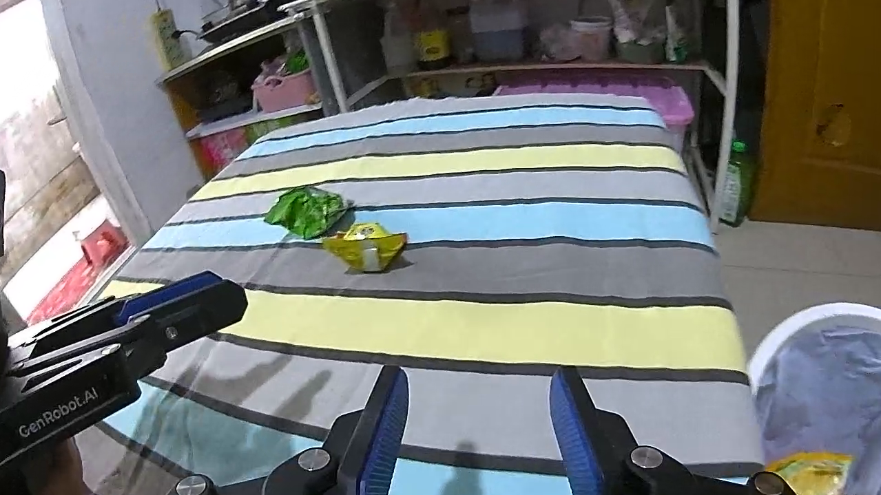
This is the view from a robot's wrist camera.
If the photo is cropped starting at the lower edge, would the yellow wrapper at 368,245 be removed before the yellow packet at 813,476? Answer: No.
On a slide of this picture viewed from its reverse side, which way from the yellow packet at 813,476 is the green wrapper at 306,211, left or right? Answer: Right.
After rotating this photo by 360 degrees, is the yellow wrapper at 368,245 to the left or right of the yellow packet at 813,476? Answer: Left.
